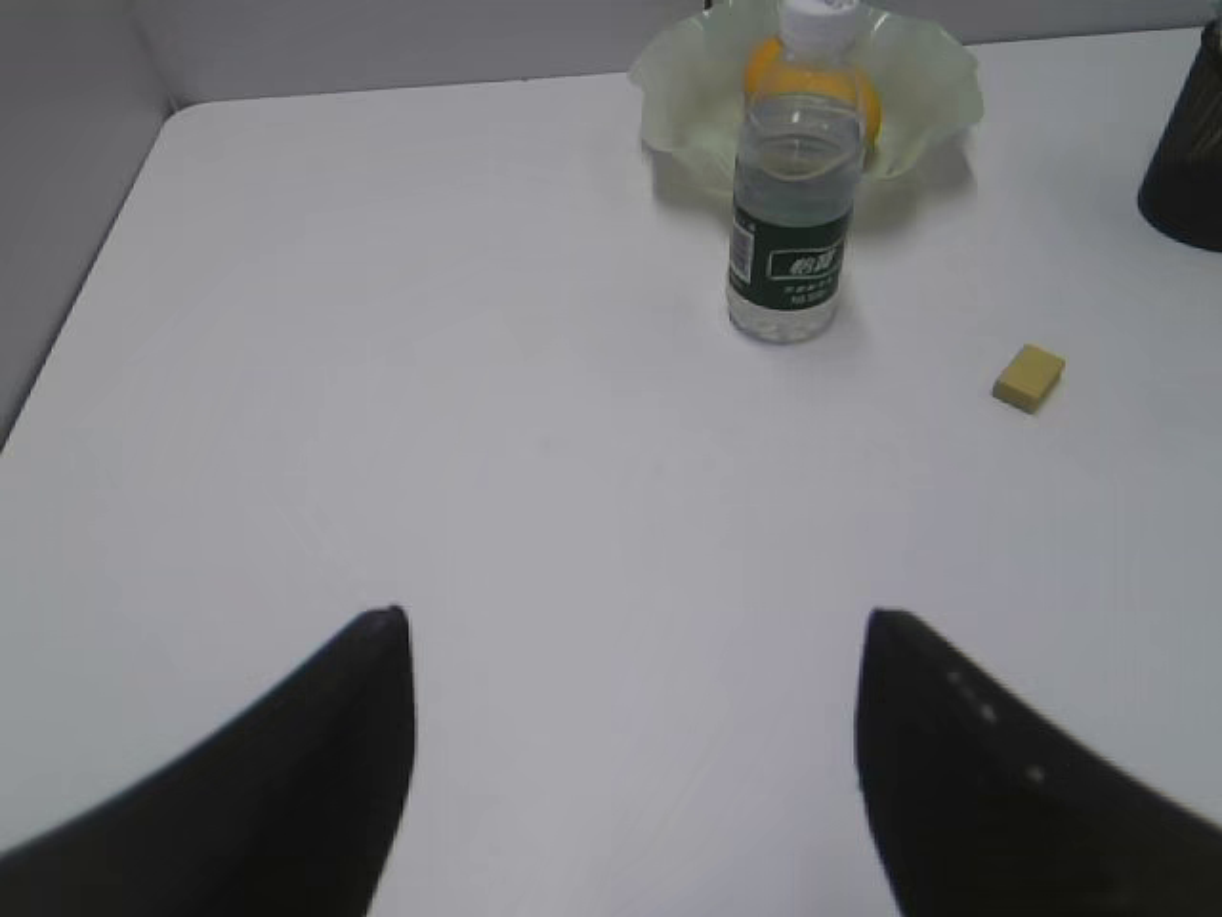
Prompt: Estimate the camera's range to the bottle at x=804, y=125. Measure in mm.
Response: Its depth is about 414 millimeters.

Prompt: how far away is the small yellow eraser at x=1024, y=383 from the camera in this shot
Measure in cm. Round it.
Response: Close to 45 centimeters.

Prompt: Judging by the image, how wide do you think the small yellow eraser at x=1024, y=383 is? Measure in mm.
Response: My estimate is 22 millimeters.

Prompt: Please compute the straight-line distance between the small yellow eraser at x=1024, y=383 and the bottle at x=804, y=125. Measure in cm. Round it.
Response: It's about 16 centimeters.

